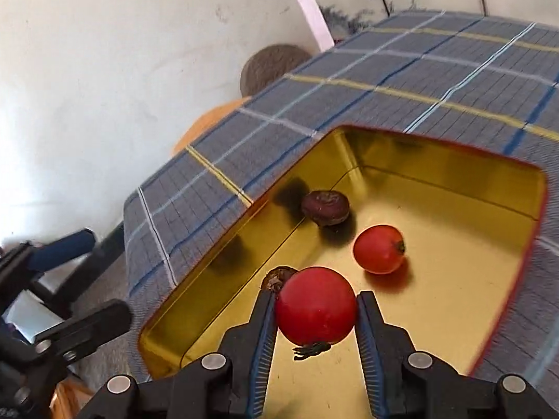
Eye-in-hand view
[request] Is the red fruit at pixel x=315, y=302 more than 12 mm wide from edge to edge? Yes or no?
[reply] yes
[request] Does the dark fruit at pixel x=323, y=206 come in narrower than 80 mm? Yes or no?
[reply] yes
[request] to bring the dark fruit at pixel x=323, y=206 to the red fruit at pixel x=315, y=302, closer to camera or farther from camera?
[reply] closer
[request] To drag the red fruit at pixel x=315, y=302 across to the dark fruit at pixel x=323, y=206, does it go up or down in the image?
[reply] up
